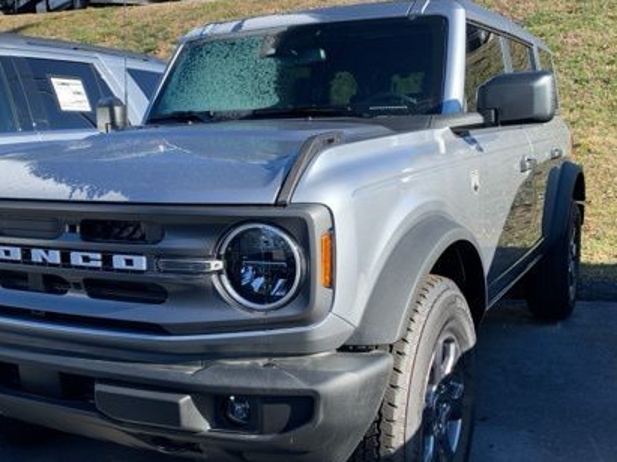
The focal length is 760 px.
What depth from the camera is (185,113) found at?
3698 mm

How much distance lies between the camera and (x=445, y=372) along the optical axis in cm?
278

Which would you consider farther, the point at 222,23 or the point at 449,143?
the point at 222,23

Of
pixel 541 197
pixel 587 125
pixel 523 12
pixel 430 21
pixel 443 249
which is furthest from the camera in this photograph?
pixel 523 12

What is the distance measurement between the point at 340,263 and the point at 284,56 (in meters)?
1.86

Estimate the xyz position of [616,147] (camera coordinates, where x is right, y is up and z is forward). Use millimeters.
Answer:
(3845, 1036, 9858)

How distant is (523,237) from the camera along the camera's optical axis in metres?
4.15

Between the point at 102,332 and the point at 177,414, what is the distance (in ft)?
1.18

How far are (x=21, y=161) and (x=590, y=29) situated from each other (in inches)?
475

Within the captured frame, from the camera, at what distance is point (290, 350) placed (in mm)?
2032

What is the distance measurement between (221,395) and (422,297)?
0.82 m

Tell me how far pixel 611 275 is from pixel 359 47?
380 centimetres

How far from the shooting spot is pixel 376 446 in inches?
91.2

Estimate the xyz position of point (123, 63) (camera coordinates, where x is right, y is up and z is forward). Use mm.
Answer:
(-1397, 1264, 5735)

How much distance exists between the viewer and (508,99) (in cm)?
312

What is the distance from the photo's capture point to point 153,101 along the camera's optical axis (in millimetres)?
3915

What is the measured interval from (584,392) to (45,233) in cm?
299

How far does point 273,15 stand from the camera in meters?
3.97

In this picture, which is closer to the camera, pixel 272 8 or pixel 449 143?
pixel 449 143

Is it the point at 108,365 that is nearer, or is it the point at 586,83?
the point at 108,365

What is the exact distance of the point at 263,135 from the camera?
8.91 feet

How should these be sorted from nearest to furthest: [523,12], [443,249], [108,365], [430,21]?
[108,365] < [443,249] < [430,21] < [523,12]

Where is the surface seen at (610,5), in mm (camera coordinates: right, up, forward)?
(5078, 3804, 13380)
